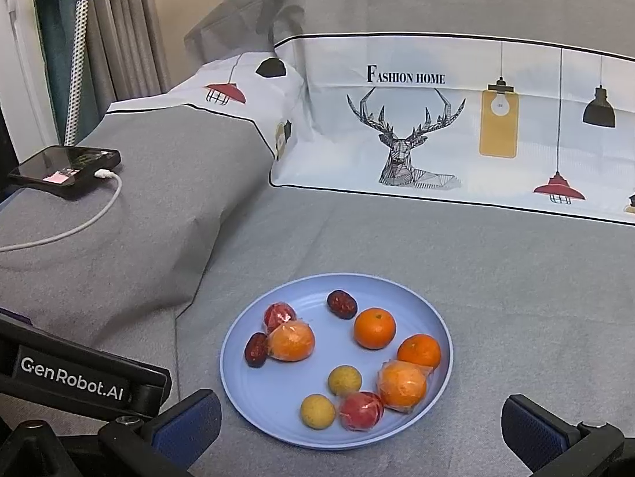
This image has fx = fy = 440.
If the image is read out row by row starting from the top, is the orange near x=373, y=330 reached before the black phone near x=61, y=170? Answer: no
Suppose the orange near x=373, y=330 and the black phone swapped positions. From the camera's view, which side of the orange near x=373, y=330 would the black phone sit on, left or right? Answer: right
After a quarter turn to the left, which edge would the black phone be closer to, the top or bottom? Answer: bottom
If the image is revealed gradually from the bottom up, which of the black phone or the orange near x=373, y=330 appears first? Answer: the orange
